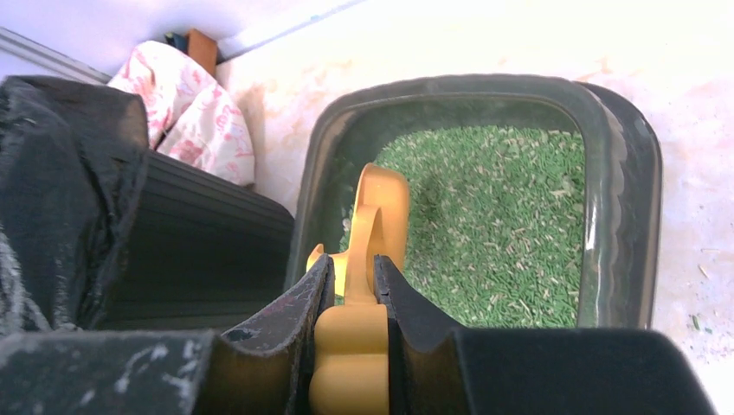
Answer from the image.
When the point at <17, 324> and the point at <300, 48> are compared by distance to the camera, the closer is the point at <17, 324>.
Depth-wise, of the point at <177, 318> and the point at <263, 260>, the nearer is the point at <177, 318>.
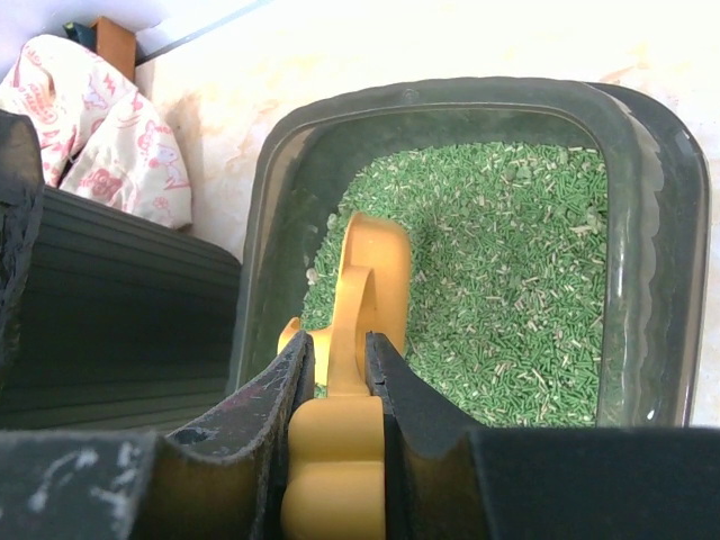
When the point at <419, 437> and the point at <574, 110> are compared by distance to the camera, the closer is the point at <419, 437>.
Depth-wise, of the point at <125, 237> and the point at <466, 288>, the nearer is the point at <466, 288>.
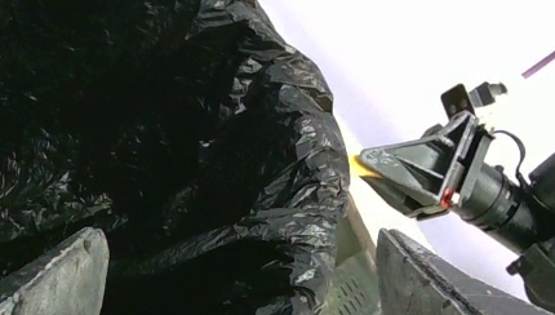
When the point at <164, 265> and the point at <454, 9> are compared by distance to the camera, the closer is the point at <164, 265>.
Depth-wise, of the point at <369, 52> and the point at <254, 98>, the nearer is the point at <254, 98>.
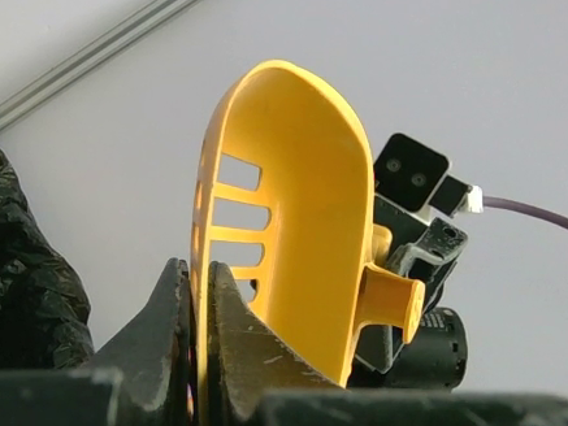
When the point at <406, 11> and the point at <407, 374> are compared by distance to the camera, the closer is the point at <407, 374>.
Depth-wise, of the point at <284, 162> and the point at <22, 83>, the nearer is the point at <284, 162>.
